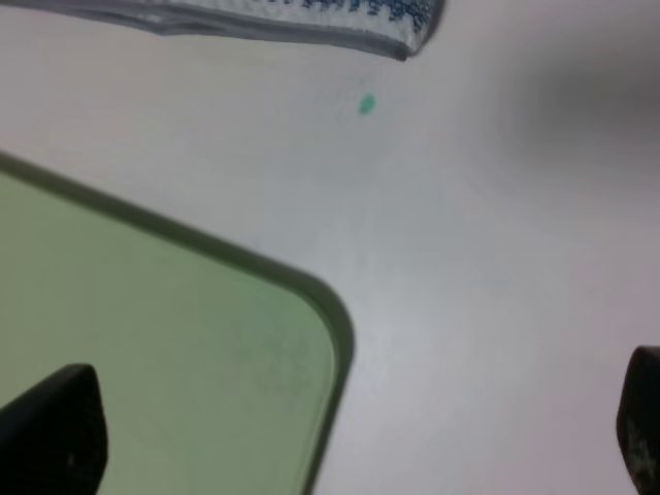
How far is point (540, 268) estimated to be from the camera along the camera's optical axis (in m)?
0.27

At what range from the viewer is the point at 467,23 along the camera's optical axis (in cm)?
26.4

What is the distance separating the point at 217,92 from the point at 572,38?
162mm

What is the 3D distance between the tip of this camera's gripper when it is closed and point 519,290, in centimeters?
17.0

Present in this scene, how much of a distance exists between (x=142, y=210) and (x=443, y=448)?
19.4cm

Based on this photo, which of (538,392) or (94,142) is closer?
(538,392)

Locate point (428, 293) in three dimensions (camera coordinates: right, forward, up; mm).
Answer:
(43, 288, -19)

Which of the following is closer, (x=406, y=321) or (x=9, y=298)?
(x=406, y=321)

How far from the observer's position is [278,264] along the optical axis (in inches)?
12.19

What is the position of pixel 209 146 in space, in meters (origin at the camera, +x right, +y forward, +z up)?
(-0.063, 0.312, 0.052)

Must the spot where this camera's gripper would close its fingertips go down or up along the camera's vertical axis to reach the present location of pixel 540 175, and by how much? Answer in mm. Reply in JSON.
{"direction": "up", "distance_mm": 62}

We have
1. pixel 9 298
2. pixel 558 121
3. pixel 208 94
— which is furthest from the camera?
pixel 9 298

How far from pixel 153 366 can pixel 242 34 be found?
0.591ft

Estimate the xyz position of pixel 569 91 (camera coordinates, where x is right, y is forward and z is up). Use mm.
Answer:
(95, 256, 65)

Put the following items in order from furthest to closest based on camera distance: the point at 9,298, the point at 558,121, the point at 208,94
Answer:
the point at 9,298, the point at 208,94, the point at 558,121

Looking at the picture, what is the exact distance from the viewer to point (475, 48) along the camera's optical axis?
10.41 inches

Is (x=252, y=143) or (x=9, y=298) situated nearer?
(x=252, y=143)

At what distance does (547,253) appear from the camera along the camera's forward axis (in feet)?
0.88

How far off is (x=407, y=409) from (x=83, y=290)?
18.9 centimetres

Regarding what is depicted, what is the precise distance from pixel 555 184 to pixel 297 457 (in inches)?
7.27

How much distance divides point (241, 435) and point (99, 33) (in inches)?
8.69

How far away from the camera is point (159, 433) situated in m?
0.35

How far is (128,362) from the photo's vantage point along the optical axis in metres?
0.35

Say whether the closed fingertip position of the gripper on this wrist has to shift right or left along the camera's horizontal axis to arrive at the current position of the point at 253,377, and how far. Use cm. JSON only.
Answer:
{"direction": "left", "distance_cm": 4.6}

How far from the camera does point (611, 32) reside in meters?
0.25

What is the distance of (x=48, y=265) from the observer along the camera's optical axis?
0.35 m

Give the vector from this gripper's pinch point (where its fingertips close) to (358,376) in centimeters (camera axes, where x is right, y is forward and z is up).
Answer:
(0.8, 18.3, -3.1)
